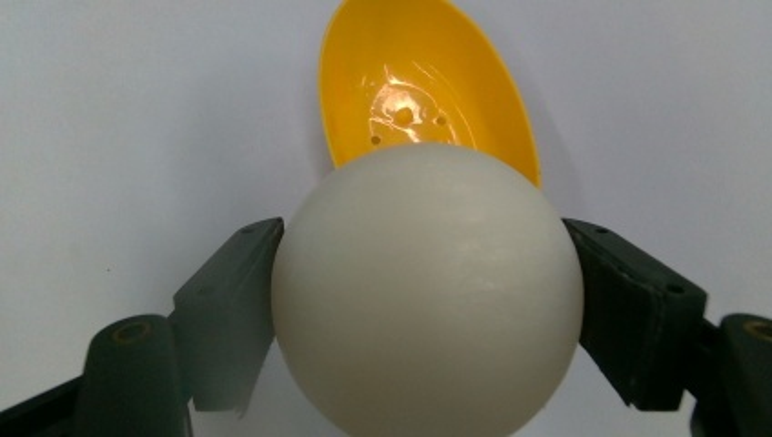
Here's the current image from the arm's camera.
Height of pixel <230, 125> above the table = 0.0 cm
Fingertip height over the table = 8.8 cm
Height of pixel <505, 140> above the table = 3.3 cm
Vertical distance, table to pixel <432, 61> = 3.5 cm
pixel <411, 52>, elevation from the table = 3.6 cm
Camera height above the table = 20.1 cm
